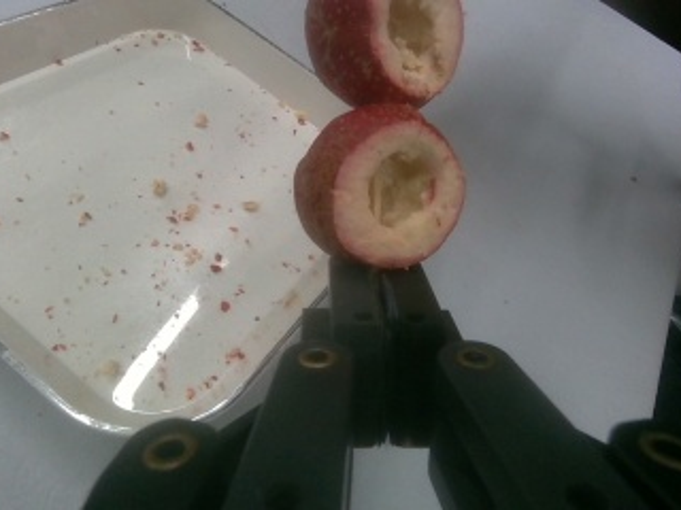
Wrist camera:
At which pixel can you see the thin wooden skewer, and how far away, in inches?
No thin wooden skewer in view, so I can't say.
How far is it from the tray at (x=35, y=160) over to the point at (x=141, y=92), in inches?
Approximately 2.0 inches.
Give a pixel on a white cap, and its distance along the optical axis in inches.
I can't see the white cap here.
